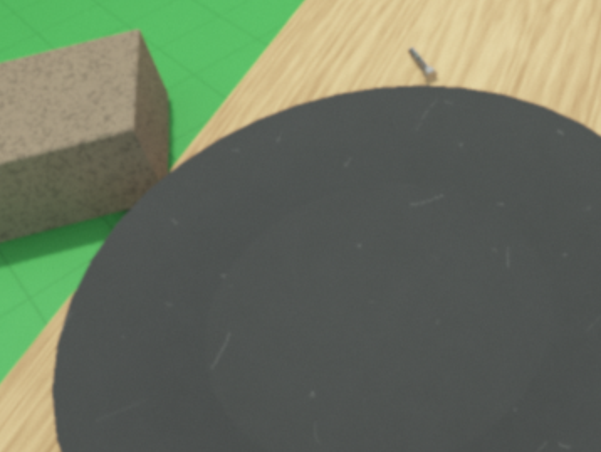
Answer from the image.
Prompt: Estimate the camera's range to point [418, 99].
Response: Approximately 13.0 in.

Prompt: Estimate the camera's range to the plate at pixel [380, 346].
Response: Approximately 10.3 in.

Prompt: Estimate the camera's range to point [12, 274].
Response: Approximately 13.5 in.

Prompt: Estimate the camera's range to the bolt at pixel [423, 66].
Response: Approximately 14.5 in.

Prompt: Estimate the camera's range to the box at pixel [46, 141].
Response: Approximately 12.9 in.

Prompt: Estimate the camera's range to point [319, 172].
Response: Approximately 12.8 in.

